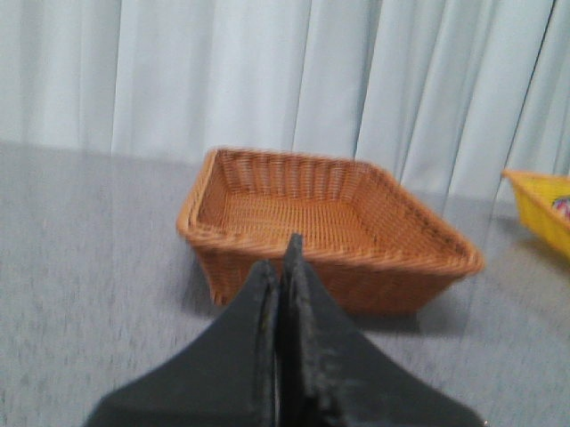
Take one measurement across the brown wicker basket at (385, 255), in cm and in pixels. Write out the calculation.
True span ~ 23.9 cm
Edge pixels: (177, 223), (469, 242)
Apparent span = sqrt((469 - 177)**2 + (242 - 223)**2) = 293 px
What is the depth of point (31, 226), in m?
0.446
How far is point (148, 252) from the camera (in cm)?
42.4
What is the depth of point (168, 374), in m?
0.066
